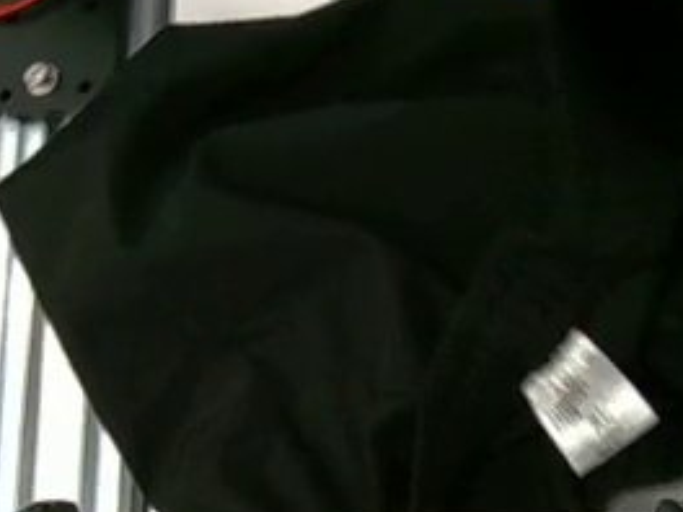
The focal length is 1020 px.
the depth at pixel column 578, row 420? Round it.
approximately 14 inches

what is distance of pixel column 280, row 120 to the camera
Round it.
approximately 15 inches

In this picture, how far from the camera is pixel column 128, row 471? Round it.
approximately 17 inches

Distance, pixel column 182, row 324 to pixel column 371, row 47? Round it.
approximately 5 inches

Depth estimate for pixel column 182, row 324, please. Round it.
approximately 15 inches

Distance of pixel column 91, row 182 from the lens? Round it.
approximately 15 inches

What's the camera's distance to pixel column 371, row 47? Round it.
approximately 16 inches

Could you tell me how far apart pixel column 578, row 420 and pixel column 128, row 471 really are? Round it.
approximately 7 inches

